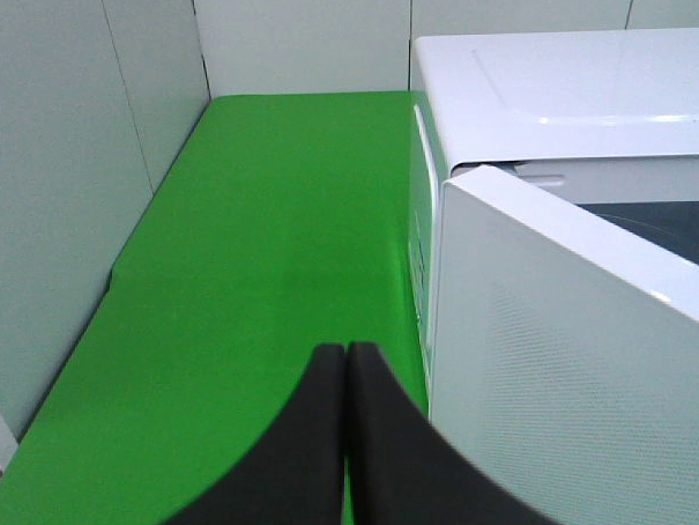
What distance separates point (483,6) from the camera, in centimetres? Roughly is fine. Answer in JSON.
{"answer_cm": 99}
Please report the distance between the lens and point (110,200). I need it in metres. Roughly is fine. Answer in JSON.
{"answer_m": 0.68}
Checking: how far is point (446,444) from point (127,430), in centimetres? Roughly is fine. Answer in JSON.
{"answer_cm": 48}
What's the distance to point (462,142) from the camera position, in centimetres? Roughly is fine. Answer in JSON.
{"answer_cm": 34}
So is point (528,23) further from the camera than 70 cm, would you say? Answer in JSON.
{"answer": true}
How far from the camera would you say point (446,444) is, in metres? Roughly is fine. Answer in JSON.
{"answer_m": 0.08}
